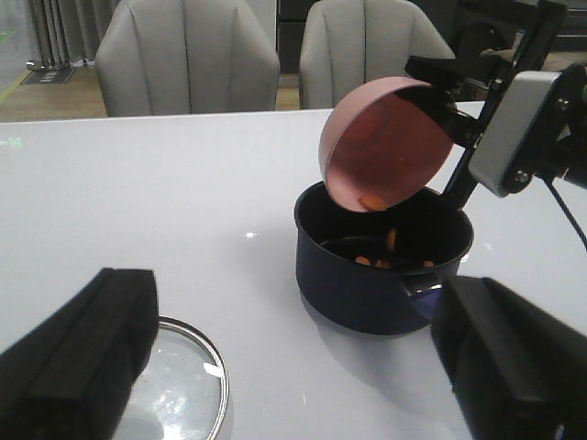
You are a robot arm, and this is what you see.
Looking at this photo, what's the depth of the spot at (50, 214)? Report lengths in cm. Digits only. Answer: 57.3
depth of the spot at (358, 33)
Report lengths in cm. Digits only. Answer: 135.0
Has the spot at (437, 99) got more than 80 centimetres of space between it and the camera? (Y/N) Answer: N.
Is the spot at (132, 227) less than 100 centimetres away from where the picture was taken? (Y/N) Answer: Y.
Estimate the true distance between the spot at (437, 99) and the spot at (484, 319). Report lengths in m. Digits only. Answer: 0.288
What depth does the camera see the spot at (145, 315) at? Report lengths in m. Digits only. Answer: 0.094
